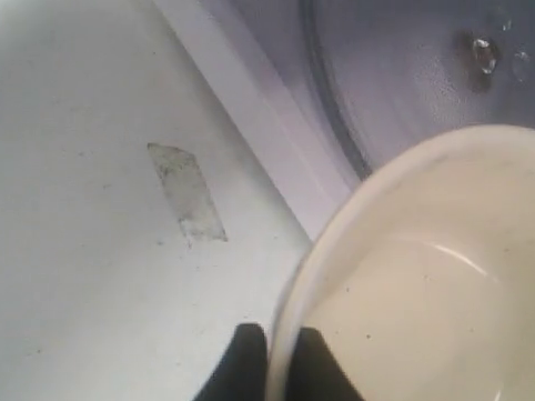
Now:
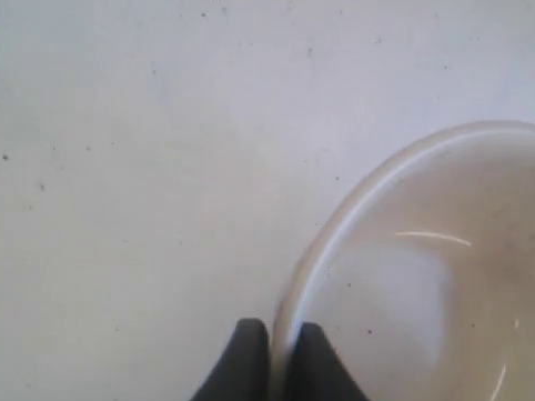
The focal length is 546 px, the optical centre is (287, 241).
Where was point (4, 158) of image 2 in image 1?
out of view
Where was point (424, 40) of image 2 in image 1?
out of view
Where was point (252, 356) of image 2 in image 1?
on the gripper
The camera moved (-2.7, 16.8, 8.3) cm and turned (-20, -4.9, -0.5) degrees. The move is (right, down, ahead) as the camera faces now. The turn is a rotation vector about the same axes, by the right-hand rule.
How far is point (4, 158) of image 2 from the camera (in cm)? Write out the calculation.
In image 1: out of view, so can't triangulate
Depth: about 15.2 cm
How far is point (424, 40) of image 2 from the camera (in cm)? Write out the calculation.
In image 1: out of view, so can't triangulate
Depth: about 19.5 cm
